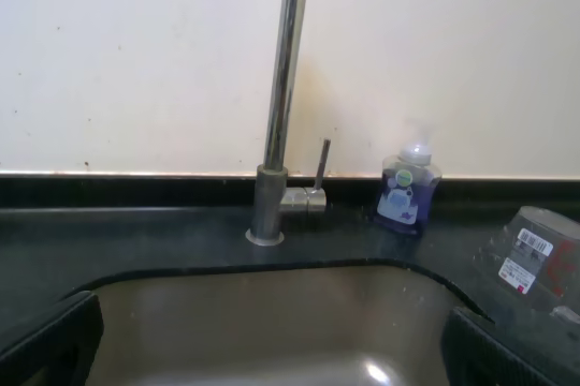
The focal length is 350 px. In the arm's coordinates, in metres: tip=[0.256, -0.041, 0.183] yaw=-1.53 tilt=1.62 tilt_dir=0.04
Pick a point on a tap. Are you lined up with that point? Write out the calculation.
Tap: pixel (278, 128)
Spot straight below the gripper: below the image
Gap right in the image ≈ 0.005 m
Gap up in the image ≈ 0.305 m
Image right, in the arm's axes = (cos(yaw), sin(yaw)) = (cos(-1.53), sin(-1.53)) = (0.041, -0.999)
Image up, in the arm's axes = (-sin(yaw), cos(yaw)) = (0.999, 0.041)
Move = gap right · image right + gap up · image up = 0.005 · (0.041, -0.999) + 0.305 · (0.999, 0.041) = (0.305, 0.008) m
New position = tip + move = (0.256, -0.041) + (0.305, 0.008) = (0.561, -0.033) m
Distance to move = √(0.305² + 0.008²) = 0.305 m
Lined up (within 0.02 m)? 0.305 ≥ 0.02, so no
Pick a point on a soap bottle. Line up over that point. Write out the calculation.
Soap bottle: pixel (407, 193)
Spot straight below the gripper: below the image
Gap right in the image ≈ 0.192 m
Gap up in the image ≈ 0.372 m
Image right, in the arm's axes = (cos(yaw), sin(yaw)) = (cos(-1.53), sin(-1.53)) = (0.041, -0.999)
Image up, in the arm's axes = (-sin(yaw), cos(yaw)) = (0.999, 0.041)
Move = gap right · image right + gap up · image up = 0.192 · (0.041, -0.999) + 0.372 · (0.999, 0.041) = (0.380, -0.177) m
New position = tip + move = (0.256, -0.041) + (0.380, -0.177) = (0.636, -0.218) m
Distance to move = √(0.380² + (-0.177)²) = 0.419 m
Lined up already (within 0.02 m)? 0.419 ≥ 0.02, so no
